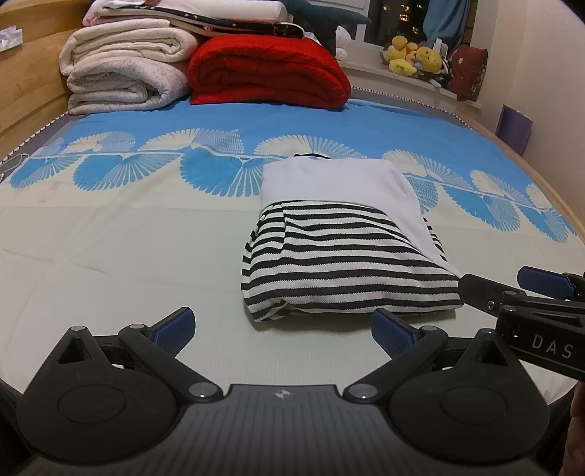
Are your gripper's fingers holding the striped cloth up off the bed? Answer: No, it's lying on the bed
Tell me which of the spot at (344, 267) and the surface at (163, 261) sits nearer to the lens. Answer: spot at (344, 267)
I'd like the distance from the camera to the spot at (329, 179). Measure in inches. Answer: 14.2
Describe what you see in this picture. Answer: Your black gripper is over a bed with a white and blue patterned sheet, where a black-and-white striped cloth lies with a plain pale piece, and folded bedding and yellow plush toys are in the background.
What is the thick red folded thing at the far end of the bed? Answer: A folded blanket or quilt
